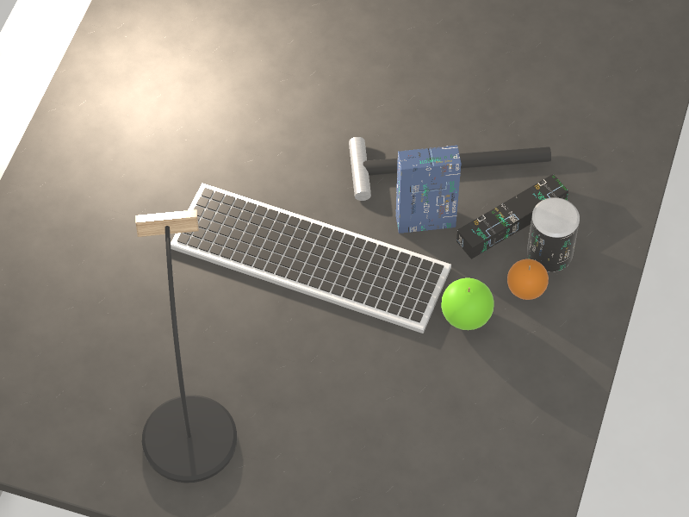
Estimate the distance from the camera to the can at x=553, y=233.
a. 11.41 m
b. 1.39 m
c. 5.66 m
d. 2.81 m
d

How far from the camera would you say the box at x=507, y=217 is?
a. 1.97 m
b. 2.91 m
b

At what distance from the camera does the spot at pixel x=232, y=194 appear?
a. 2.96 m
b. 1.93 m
a

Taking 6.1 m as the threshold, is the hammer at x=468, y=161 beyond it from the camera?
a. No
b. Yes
a

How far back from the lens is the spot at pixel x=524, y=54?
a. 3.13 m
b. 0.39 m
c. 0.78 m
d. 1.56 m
a

